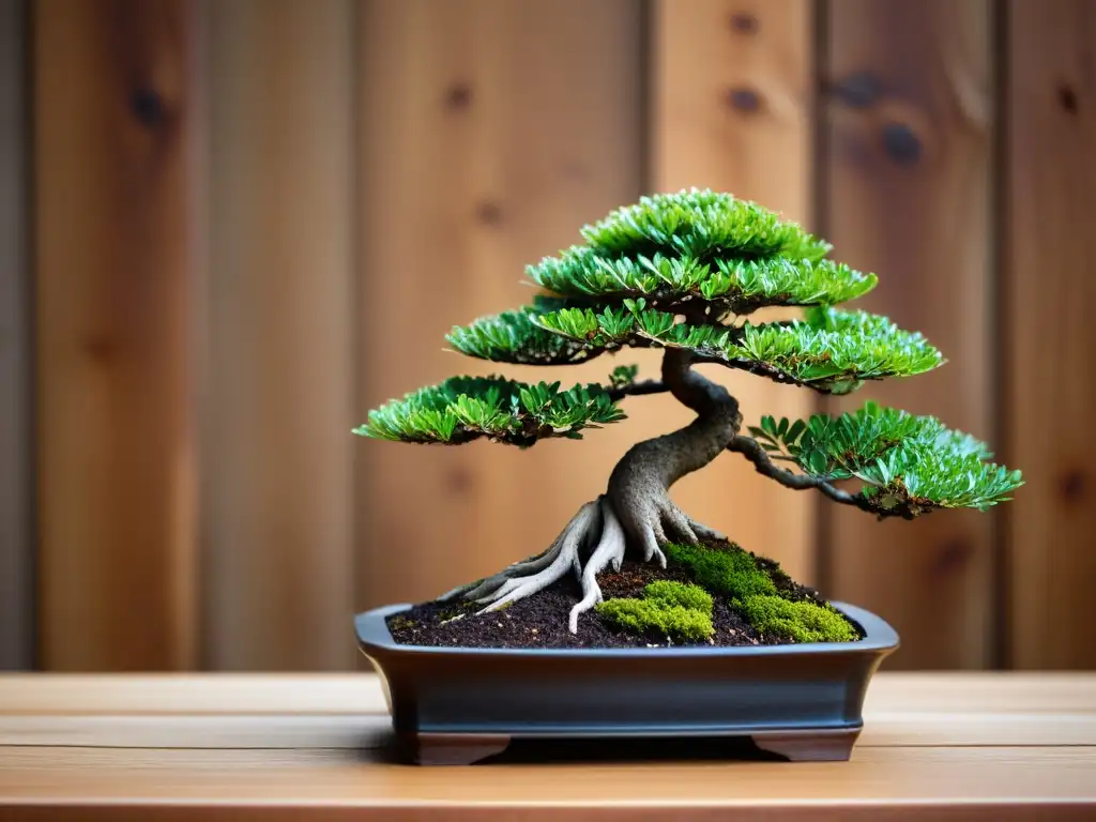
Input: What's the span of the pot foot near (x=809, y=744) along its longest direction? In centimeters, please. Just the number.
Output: 5.6
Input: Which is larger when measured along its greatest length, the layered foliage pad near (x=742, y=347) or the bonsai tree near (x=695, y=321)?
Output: bonsai tree
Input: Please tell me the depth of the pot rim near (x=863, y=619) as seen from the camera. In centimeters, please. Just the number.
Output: 92.3
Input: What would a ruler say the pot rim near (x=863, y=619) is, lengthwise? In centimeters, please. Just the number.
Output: 30.0
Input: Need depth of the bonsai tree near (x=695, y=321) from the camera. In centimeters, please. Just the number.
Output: 91.5
